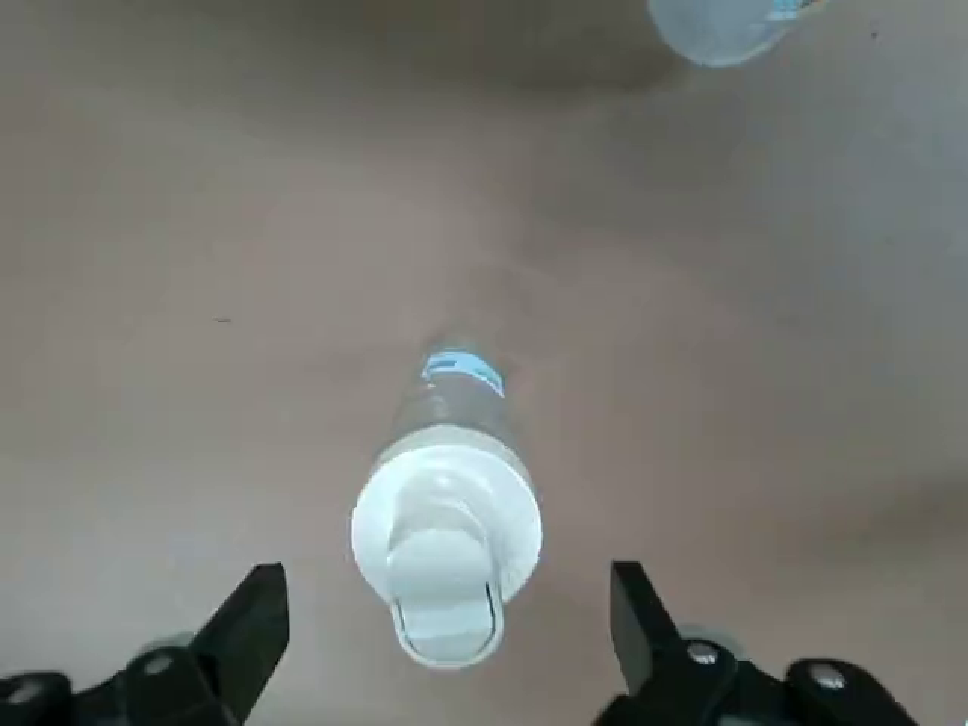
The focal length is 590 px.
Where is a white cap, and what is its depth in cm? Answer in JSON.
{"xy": [445, 515], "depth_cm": 15.0}
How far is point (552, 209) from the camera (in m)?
0.377
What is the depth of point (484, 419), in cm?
22.1
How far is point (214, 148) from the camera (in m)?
0.363
